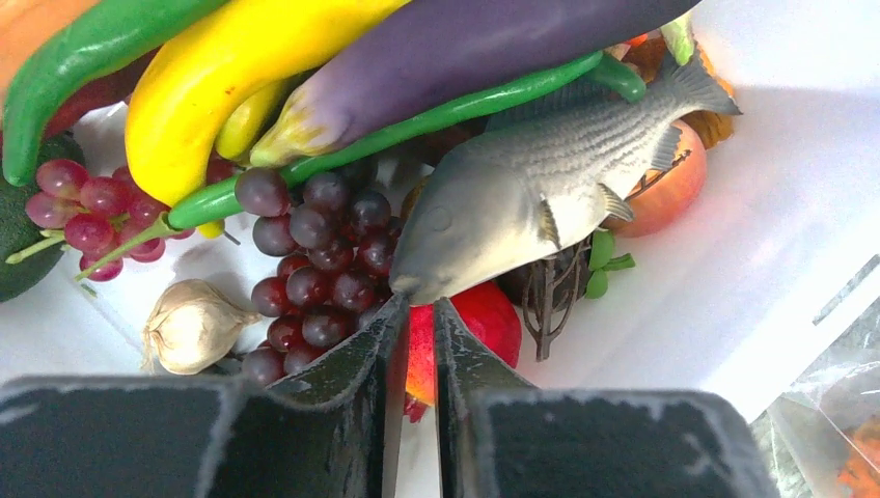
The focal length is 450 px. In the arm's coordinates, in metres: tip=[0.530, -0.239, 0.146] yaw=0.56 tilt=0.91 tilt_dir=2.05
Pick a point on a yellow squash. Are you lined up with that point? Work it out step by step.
Yellow squash: pixel (260, 40)
Where the gripper would land if it went straight down: (420, 304)
Error right in the picture ≈ -0.061 m
Error up in the picture ≈ 0.098 m
Picture right, in the arm's axes = (cos(yaw), sin(yaw)) = (cos(0.56), sin(0.56)) = (0.847, 0.531)
Picture up, in the arm's axes = (-sin(yaw), cos(yaw)) = (-0.531, 0.847)
Move = error right × picture right + error up × picture up = -0.061 × (0.847, 0.531) + 0.098 × (-0.531, 0.847) = (-0.104, 0.051) m
Target = tip + move = (0.530, -0.239) + (-0.104, 0.051) = (0.426, -0.188) m
Length of the move = √((-0.104)² + 0.051²) = 0.116 m
Lined up (within 0.02 m)? 0.116 ≥ 0.02, so no
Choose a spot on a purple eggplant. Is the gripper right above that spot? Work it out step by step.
Purple eggplant: pixel (447, 49)
Where the gripper would land if it went straight down: (420, 304)
Error right in the picture ≈ 0.009 m
Error up in the picture ≈ 0.092 m
Picture right, in the arm's axes = (cos(yaw), sin(yaw)) = (cos(0.56), sin(0.56)) = (0.847, 0.531)
Picture up, in the arm's axes = (-sin(yaw), cos(yaw)) = (-0.531, 0.847)
Move = error right × picture right + error up × picture up = 0.009 × (0.847, 0.531) + 0.092 × (-0.531, 0.847) = (-0.041, 0.083) m
Target = tip + move = (0.530, -0.239) + (-0.041, 0.083) = (0.489, -0.156) m
Length of the move = √((-0.041)² + 0.083²) = 0.093 m
Lined up (within 0.02 m)? 0.093 ≥ 0.02, so no
